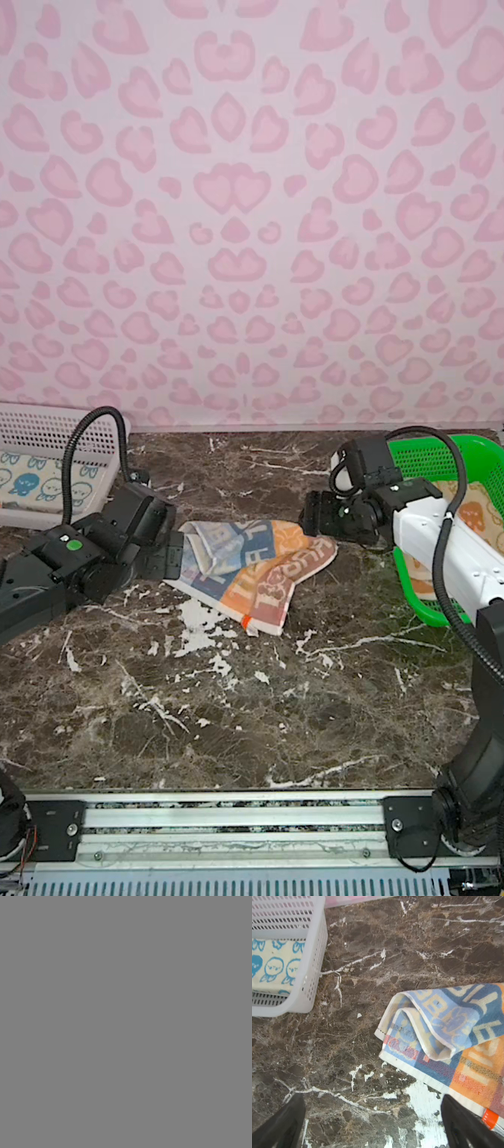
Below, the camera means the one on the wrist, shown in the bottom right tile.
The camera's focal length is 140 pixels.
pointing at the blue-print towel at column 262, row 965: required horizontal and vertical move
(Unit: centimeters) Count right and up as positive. -24.4, 5.0
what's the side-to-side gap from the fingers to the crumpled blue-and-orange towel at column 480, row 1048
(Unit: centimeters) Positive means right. 18.7
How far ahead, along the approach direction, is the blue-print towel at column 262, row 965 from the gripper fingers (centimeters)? 28.5
